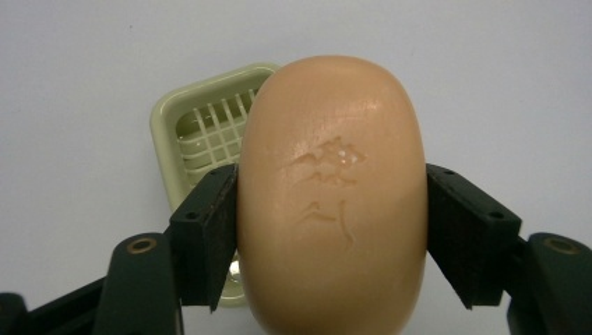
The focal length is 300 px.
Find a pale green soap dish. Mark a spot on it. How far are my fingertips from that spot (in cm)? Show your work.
Where the fingertips would meet: pixel (323, 184), depth ~ 11.2 cm
Pale green soap dish: pixel (198, 119), depth ~ 18.2 cm
Ahead = object depth - fingertip depth = 18.2 - 11.2 = 7.0 cm
Right of the fingertips ~ -6.8 cm
Down from the fingertips ~ -3.5 cm
Straight-line distance = sqrt(ahead**2 + right**2 + down**2) = sqrt(7.0**2 + (-6.8)**2 + (-3.5)**2) = 10.4 cm
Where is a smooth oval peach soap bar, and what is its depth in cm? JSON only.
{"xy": [331, 225], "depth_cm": 7.5}
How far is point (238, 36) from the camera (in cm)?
22.6
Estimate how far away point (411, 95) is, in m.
0.207
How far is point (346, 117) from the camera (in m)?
0.078
